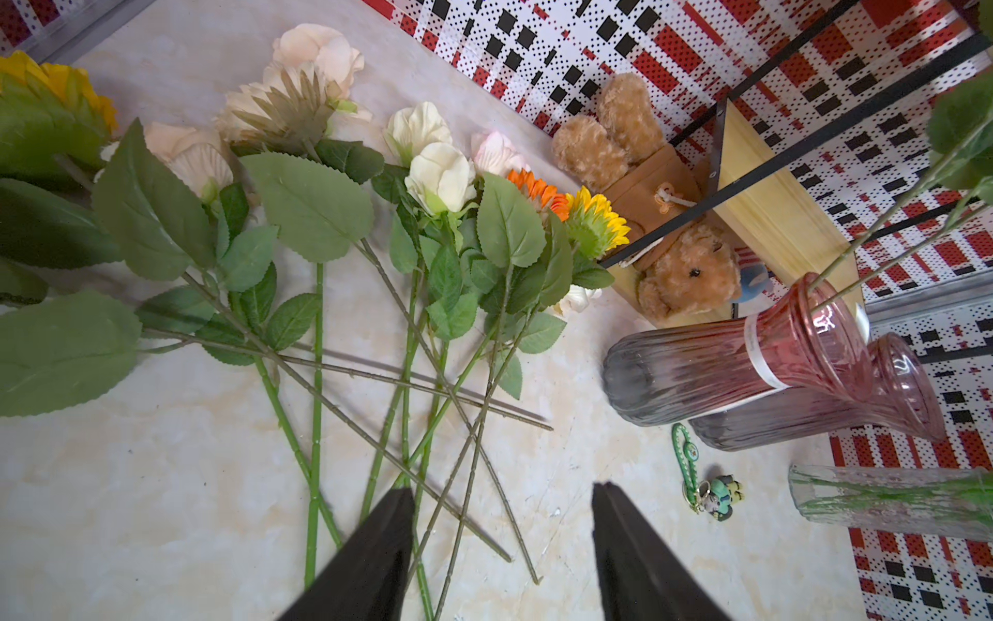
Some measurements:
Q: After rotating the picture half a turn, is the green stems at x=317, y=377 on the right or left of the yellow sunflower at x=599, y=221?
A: right
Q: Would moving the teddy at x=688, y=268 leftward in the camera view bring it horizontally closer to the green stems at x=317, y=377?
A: yes
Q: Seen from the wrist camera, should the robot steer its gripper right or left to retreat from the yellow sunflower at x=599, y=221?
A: left
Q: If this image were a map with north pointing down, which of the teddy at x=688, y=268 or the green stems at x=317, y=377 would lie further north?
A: the green stems
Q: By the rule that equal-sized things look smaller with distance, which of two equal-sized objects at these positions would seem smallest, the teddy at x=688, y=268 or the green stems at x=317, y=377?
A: the teddy
